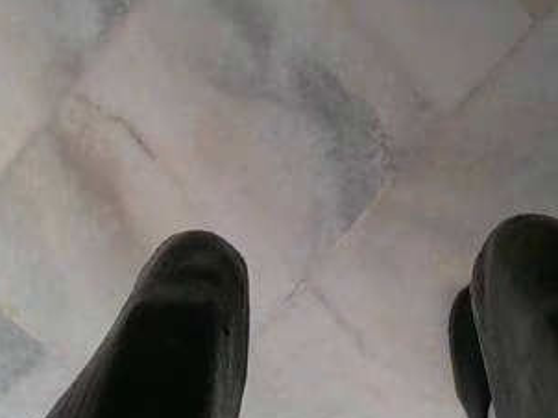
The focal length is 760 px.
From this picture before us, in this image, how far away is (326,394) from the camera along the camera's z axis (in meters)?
0.64

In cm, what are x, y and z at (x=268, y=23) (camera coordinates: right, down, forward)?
(-0.9, -16.3, 66.5)

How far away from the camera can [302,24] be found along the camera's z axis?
2.164 ft

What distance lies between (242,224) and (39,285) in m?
0.19

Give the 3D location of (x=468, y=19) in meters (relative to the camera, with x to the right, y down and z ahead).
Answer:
(0.160, -0.160, 0.634)

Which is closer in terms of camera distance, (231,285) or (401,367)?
(231,285)

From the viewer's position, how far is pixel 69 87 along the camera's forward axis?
2.268 ft

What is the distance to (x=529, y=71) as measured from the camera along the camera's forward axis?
62.2 cm

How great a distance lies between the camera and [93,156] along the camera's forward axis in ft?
2.24

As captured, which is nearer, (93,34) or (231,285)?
(231,285)

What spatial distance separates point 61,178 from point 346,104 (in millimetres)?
262

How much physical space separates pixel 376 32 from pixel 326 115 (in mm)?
83

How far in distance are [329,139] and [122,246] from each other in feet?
0.67

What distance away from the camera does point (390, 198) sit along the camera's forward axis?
64.0cm

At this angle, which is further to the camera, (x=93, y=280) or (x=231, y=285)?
(x=93, y=280)

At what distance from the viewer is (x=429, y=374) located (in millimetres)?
627

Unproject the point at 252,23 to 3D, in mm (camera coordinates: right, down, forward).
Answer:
(-23, -163, 667)

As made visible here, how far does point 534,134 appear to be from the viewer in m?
0.62

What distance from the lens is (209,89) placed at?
2.200ft

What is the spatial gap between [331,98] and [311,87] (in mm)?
20

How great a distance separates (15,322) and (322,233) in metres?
0.29
